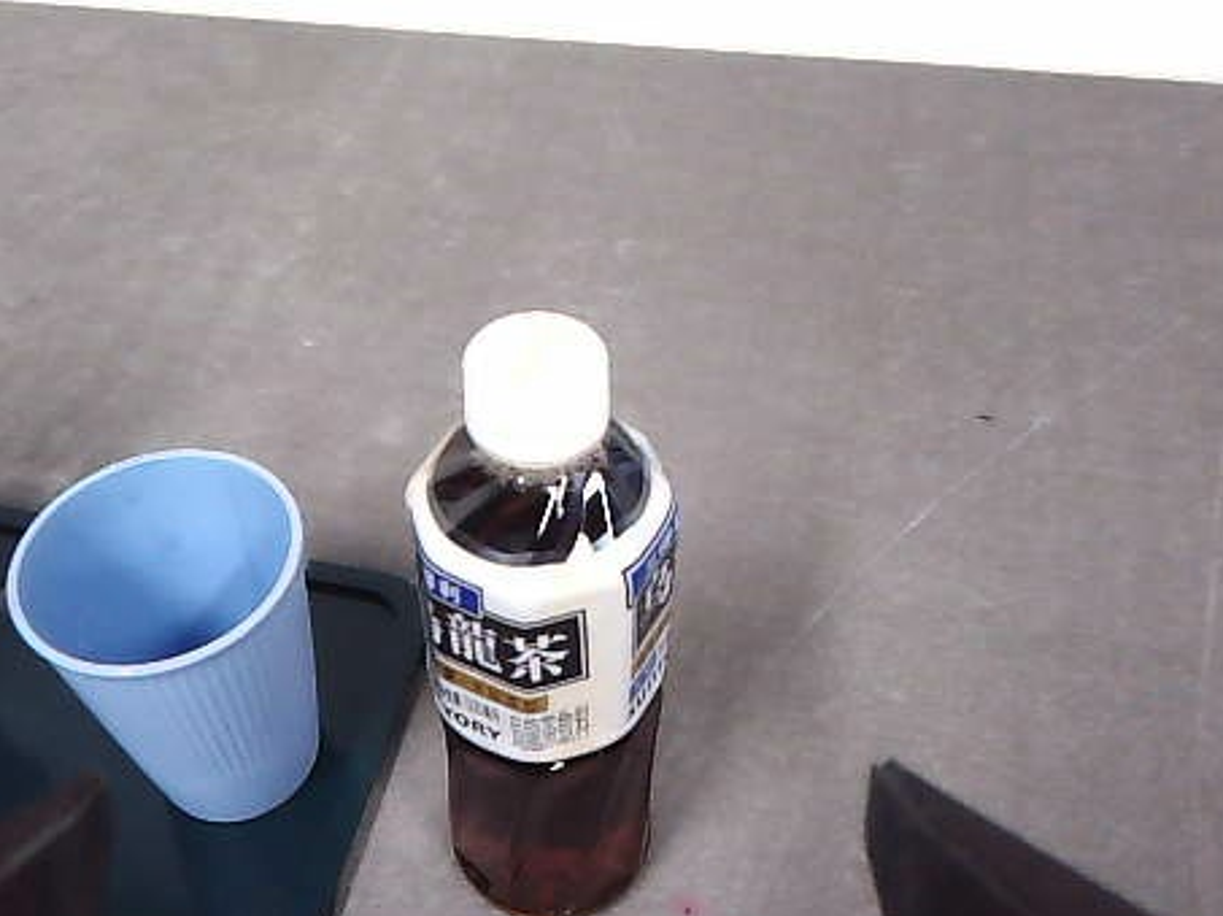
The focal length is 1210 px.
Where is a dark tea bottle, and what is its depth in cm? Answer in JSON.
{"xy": [541, 506], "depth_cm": 25.7}
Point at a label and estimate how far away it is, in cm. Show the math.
Location: (549, 652)
Endpoints: (422, 609), (667, 615)
Apparent size = √((667 − 422)² + (615 − 609)²) = 245 px
True size ≈ 5.8 cm
Depth = focal length × true size / apparent size = 1210 × 5.8 / 245 = 28.6 cm
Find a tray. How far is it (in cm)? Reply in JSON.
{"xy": [225, 909], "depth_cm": 38.2}
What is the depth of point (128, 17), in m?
0.762
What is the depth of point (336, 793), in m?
0.406
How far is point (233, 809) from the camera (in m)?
0.392
